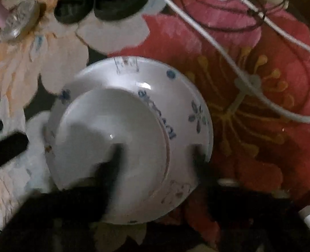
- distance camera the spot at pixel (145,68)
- I'd estimate 20.0 centimeters.
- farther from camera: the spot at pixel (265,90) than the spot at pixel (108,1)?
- no
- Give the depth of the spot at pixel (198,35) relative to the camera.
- Maybe 24.8 centimeters.
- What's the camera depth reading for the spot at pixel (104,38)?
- Depth: 26.8 centimeters.
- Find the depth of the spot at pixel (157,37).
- Its depth is about 25.6 centimeters.
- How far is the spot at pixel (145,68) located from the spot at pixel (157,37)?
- Looks like 9.4 centimeters.
